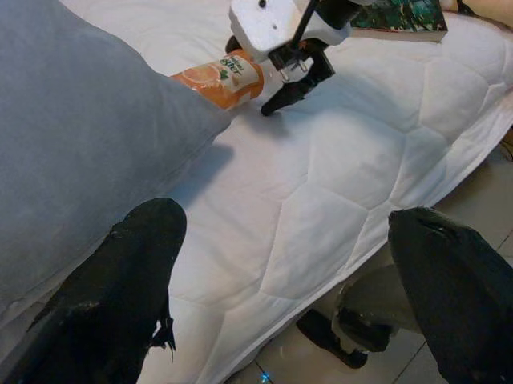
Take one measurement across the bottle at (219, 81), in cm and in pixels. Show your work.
Actual span ≈ 4.3 cm
Opposite edges: (212, 62), (230, 108)
Span in the image = √((230 - 212)² + (108 - 62)²) = 49 px
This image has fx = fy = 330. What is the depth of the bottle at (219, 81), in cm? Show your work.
Distance from the camera = focal length · actual span / span in the image = 330 · 4.3 / 49 = 29.0 cm
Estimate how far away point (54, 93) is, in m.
0.175
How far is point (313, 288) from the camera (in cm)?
33.6
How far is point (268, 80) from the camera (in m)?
0.358
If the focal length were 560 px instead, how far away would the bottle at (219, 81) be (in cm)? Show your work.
Distance from the camera = focal length · actual span / span in the image = 560 · 4.3 / 49 = 49.1 cm
